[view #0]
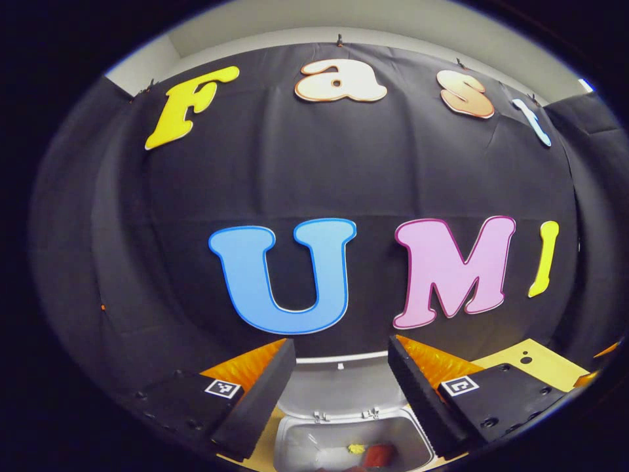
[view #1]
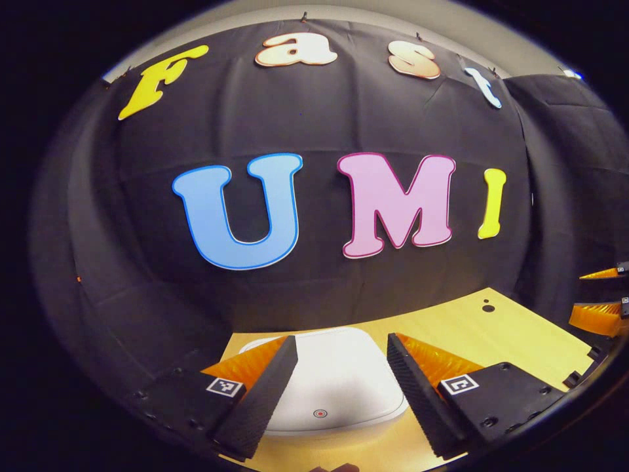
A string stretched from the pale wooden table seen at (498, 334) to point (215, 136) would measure 43.2 inches.
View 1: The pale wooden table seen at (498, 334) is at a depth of 17.0 inches.
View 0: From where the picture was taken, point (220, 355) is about 20.3 inches away.
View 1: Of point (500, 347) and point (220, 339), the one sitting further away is point (220, 339).
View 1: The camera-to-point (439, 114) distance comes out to 17.8 inches.
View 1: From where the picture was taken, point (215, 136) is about 16.4 inches away.
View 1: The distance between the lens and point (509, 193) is 21.7 inches.
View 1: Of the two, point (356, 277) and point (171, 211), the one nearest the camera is point (171, 211).
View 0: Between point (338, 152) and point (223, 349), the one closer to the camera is point (338, 152).
